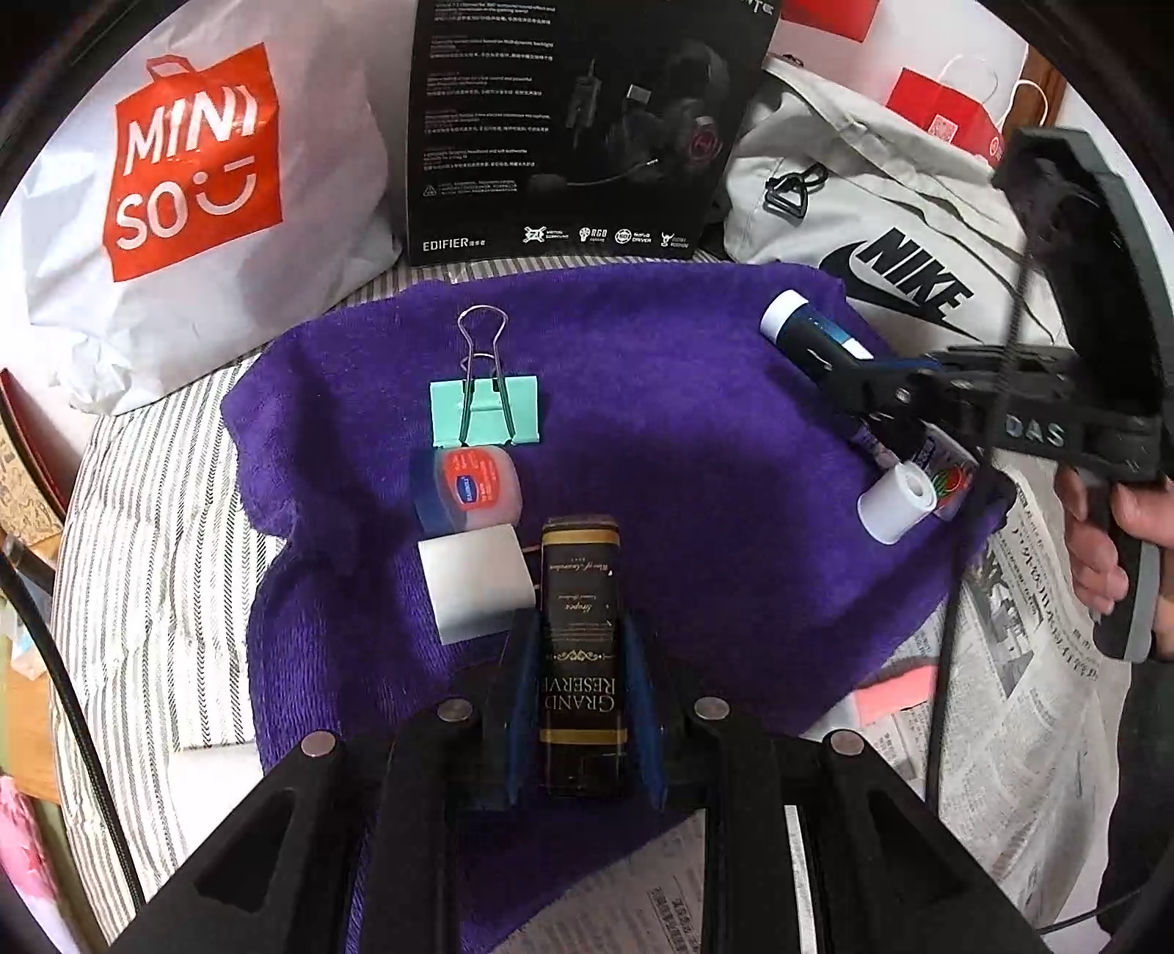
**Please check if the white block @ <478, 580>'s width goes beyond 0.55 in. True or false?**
True.

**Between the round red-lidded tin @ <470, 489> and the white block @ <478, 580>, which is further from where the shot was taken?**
The round red-lidded tin, I'd say.

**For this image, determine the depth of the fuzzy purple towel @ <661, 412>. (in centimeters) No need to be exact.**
About 20 cm from the camera.

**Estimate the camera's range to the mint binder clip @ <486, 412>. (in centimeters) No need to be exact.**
Estimated at 16 cm.

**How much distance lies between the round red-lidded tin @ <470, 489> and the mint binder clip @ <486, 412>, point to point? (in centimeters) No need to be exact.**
I get 4 cm.

